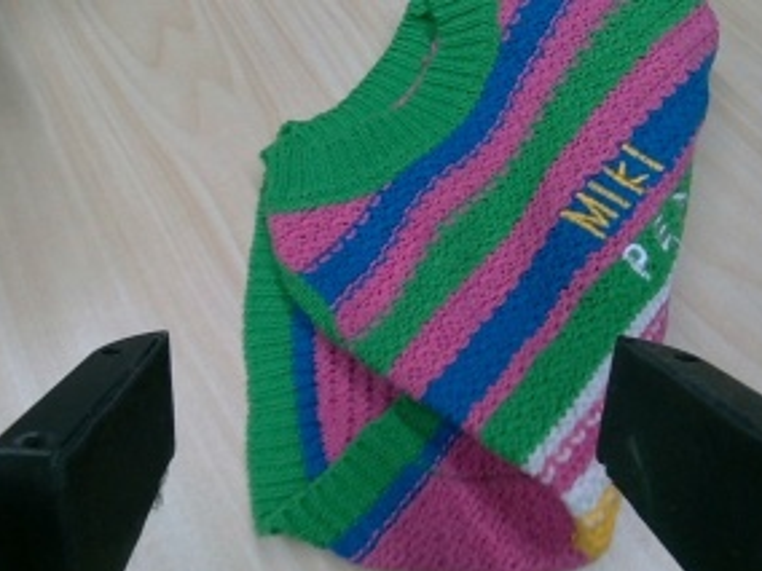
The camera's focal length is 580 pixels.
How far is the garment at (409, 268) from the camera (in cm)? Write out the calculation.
Real size ≈ 13.0 cm
Edges: (252, 249), (667, 300)
Apparent size = √((667 - 252)² + (300 - 249)²) = 418 px
Distance = focal length · real size / apparent size = 580 · 13.0 / 418 = 18.0 cm
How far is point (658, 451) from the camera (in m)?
0.083
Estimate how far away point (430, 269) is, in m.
0.176
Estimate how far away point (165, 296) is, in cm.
20.6
